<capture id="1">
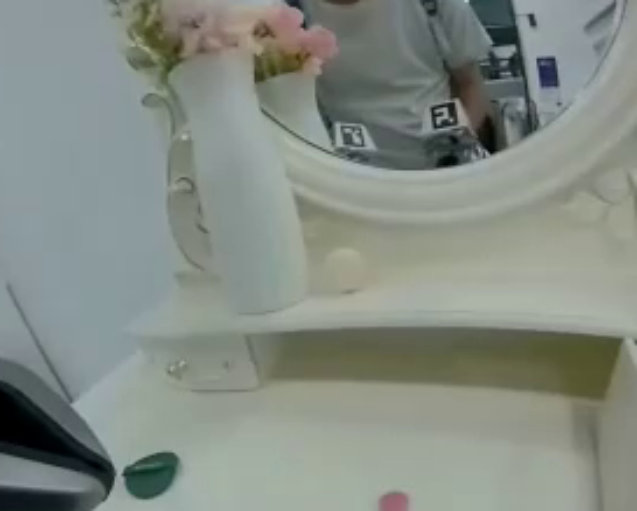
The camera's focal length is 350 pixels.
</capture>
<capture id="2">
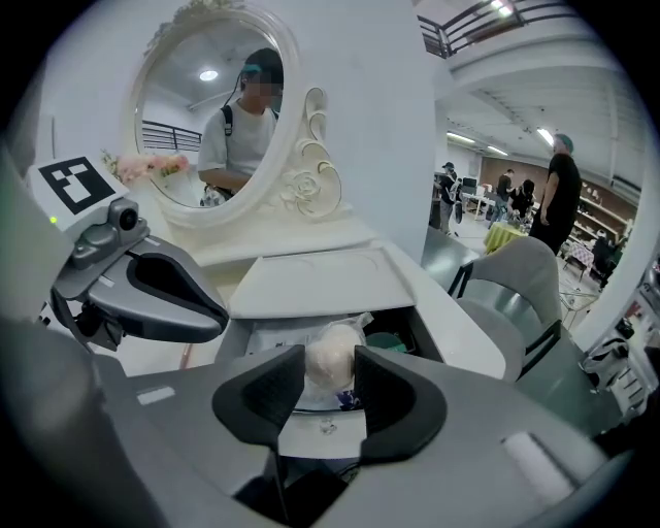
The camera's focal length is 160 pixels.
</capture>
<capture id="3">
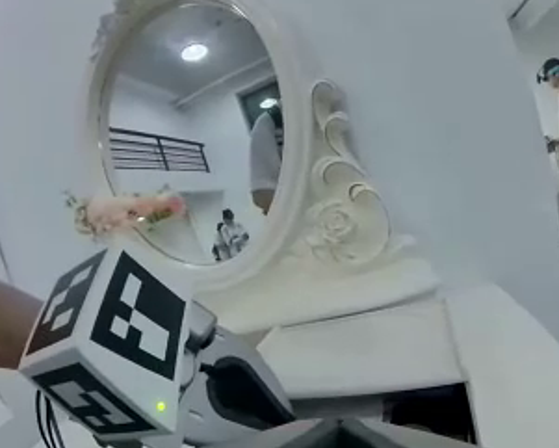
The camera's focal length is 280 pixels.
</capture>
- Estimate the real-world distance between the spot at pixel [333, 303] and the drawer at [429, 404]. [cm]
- 20.5cm.
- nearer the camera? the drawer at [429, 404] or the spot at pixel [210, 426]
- The spot at pixel [210, 426].
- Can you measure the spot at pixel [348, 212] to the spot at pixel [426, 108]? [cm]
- 23.3cm.
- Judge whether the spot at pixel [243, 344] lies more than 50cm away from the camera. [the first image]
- No.
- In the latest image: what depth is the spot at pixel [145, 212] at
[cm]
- 57.9cm.
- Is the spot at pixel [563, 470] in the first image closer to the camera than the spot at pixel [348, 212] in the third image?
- Yes.
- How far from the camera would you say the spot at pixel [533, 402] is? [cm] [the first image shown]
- 27.3cm.
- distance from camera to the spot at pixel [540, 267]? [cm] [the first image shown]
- 33.4cm.
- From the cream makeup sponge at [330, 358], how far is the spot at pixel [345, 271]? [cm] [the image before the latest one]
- 15.0cm.
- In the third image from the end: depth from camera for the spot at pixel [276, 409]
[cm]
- 32.6cm.
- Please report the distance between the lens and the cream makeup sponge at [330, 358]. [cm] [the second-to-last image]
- 10.6cm.
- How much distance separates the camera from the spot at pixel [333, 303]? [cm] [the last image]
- 38.4cm.
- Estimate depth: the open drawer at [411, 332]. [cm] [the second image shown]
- 18.2cm.
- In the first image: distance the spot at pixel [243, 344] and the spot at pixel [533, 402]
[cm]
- 28.4cm.
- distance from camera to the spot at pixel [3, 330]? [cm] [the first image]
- 73.0cm.
